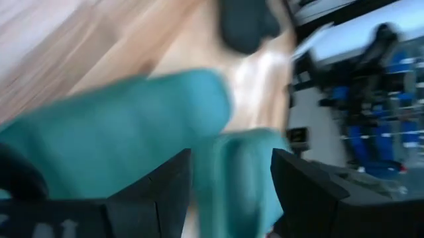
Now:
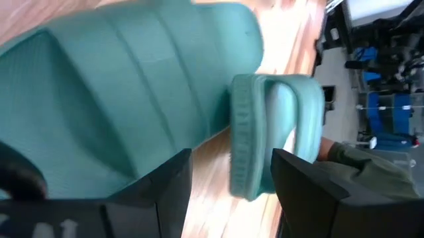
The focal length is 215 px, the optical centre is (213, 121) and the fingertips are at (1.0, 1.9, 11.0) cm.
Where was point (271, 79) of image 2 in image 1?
[236, 137]
